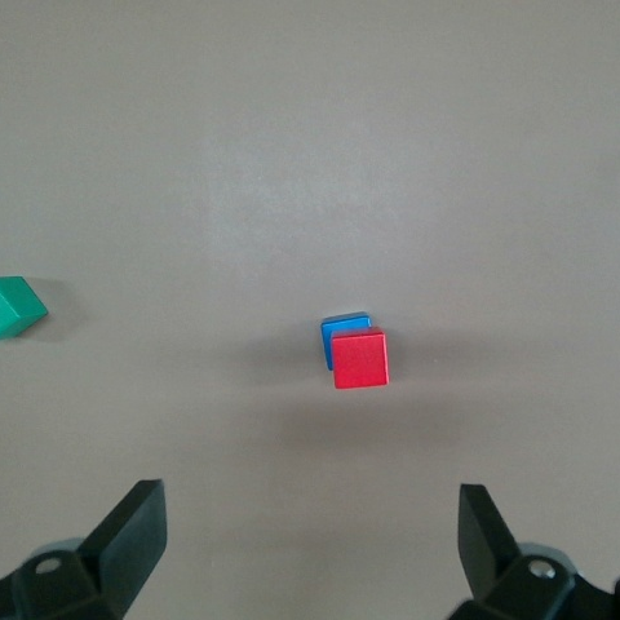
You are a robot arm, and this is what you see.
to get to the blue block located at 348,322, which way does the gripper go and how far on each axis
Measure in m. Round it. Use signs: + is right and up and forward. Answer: (0.01, 0.01, 0.35)
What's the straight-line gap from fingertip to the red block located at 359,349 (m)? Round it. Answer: 0.29
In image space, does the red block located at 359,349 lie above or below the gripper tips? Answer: above
